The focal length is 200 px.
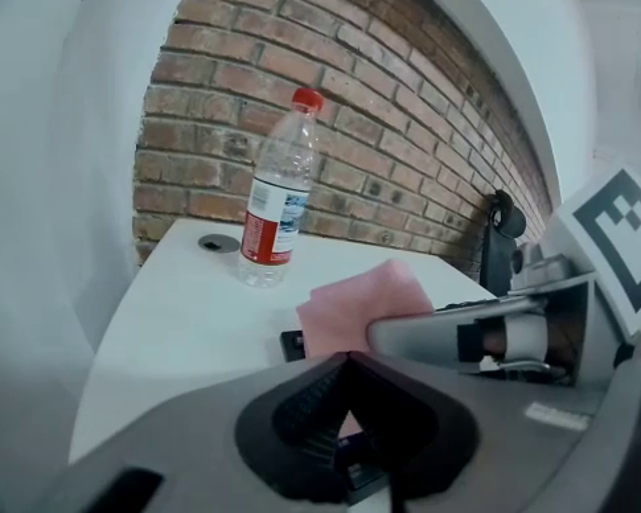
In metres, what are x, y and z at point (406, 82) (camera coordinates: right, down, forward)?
(0.193, -0.419, 0.358)

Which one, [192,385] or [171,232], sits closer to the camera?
[192,385]

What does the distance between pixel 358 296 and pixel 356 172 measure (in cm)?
37.2

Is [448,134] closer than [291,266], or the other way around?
[291,266]

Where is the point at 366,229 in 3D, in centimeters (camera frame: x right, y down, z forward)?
(12.4, -7.4, 52.2)

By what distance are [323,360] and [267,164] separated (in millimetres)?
179

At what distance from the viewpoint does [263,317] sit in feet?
0.666

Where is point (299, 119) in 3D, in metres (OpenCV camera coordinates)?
(-0.024, -0.139, 0.180)

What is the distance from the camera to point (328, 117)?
0.357m

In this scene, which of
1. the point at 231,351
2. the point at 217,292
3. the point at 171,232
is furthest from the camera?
the point at 171,232

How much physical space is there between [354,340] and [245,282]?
0.160m

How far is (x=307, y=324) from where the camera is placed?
0.157m

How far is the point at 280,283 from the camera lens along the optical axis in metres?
0.267

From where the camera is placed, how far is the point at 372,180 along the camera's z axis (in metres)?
0.457

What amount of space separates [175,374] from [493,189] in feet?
3.526

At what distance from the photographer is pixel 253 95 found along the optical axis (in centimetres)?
29.7

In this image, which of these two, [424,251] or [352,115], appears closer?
[352,115]

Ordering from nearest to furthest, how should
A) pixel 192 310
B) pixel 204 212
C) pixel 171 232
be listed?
pixel 192 310, pixel 171 232, pixel 204 212

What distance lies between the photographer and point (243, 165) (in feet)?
1.160

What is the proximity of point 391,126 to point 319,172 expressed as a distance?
0.702 feet

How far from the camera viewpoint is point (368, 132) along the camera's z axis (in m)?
0.396

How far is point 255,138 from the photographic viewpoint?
336mm

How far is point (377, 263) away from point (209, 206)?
0.370 m
